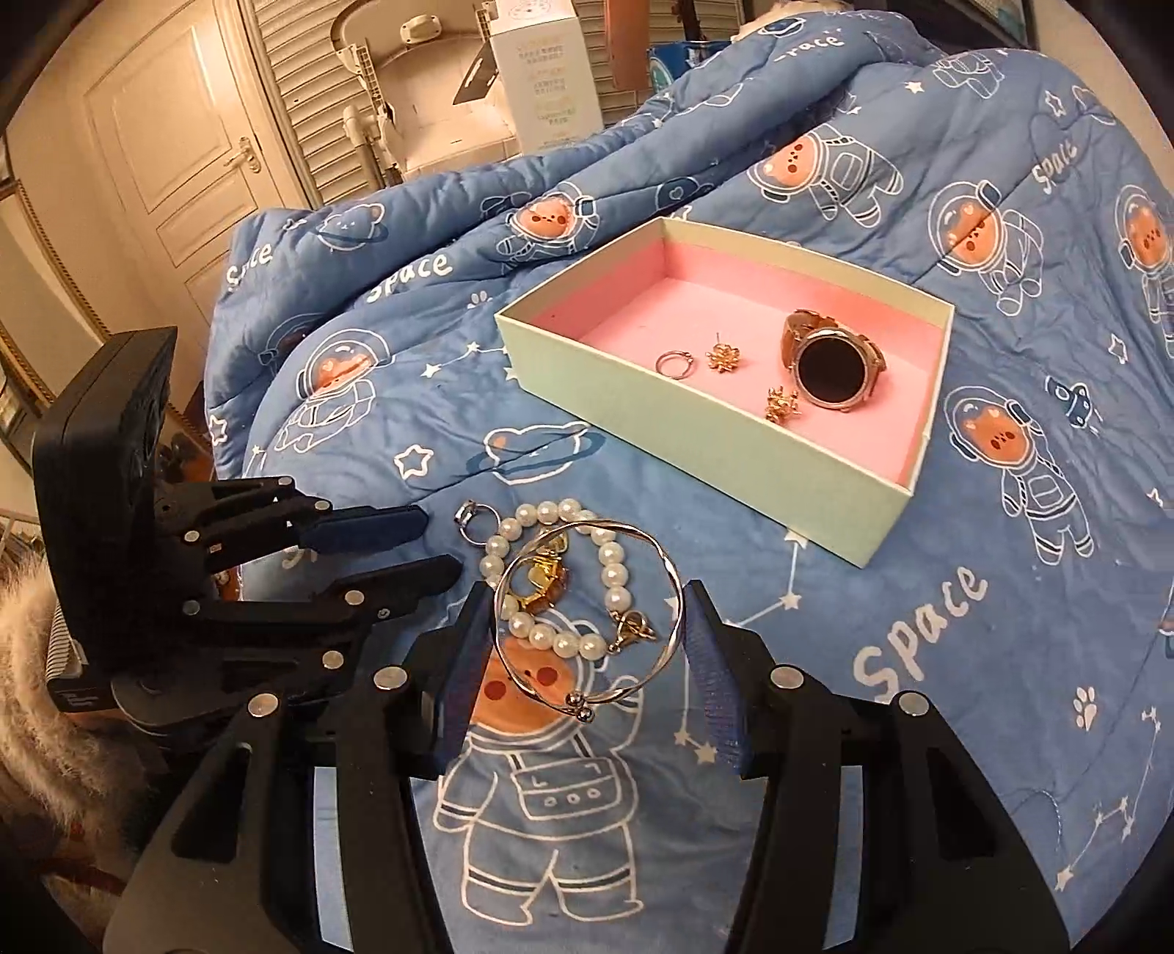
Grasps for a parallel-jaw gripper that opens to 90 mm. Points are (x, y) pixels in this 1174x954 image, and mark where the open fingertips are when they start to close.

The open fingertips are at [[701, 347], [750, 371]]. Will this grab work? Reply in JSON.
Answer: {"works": true}

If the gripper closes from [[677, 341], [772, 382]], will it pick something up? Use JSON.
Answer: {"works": false, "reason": "blocked"}

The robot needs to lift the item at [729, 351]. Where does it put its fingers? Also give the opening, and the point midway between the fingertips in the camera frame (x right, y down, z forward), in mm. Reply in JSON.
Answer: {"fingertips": [[687, 357], [759, 362]], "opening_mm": 40, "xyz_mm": [74, -62, 231]}

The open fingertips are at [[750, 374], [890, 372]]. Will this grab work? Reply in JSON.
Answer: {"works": true}

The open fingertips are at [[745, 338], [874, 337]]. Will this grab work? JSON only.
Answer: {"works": false, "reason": "blocked"}

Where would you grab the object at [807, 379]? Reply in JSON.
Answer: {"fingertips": [[754, 341], [894, 379]]}

